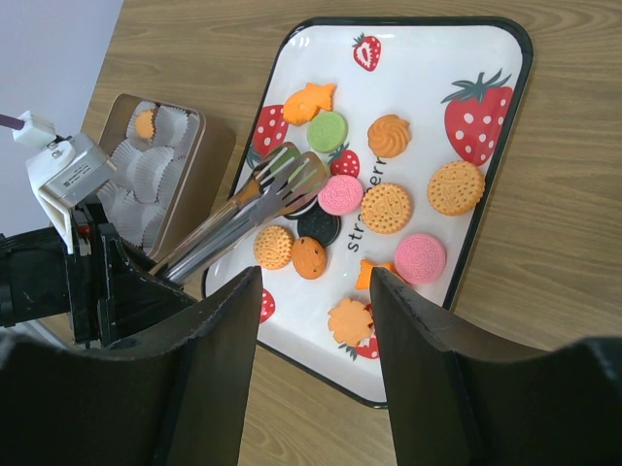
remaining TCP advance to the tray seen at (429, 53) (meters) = 0.278
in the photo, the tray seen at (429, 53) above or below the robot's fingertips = above
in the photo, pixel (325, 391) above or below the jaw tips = below
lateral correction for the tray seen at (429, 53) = right
